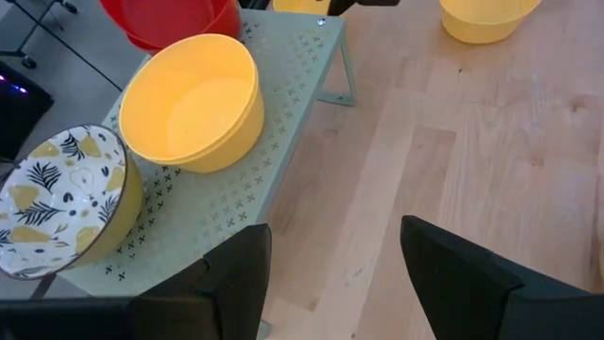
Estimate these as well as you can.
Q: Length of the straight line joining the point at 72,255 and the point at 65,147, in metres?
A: ~0.090 m
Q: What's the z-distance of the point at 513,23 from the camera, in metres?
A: ~0.367 m
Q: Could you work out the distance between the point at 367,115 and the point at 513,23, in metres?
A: ~0.202 m
